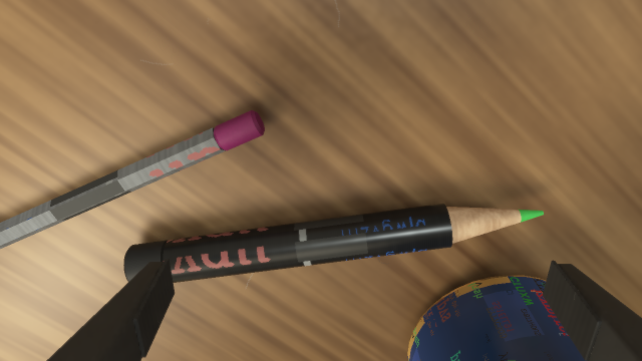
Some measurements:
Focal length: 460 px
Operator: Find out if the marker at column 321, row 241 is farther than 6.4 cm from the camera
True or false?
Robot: True
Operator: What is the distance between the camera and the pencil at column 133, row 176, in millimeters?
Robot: 151 mm
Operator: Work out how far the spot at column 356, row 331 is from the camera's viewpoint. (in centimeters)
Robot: 19.1 cm
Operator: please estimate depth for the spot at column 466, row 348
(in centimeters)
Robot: 15.3 cm
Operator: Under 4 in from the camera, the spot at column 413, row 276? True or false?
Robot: False
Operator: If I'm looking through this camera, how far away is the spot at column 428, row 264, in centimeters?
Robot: 17.7 cm
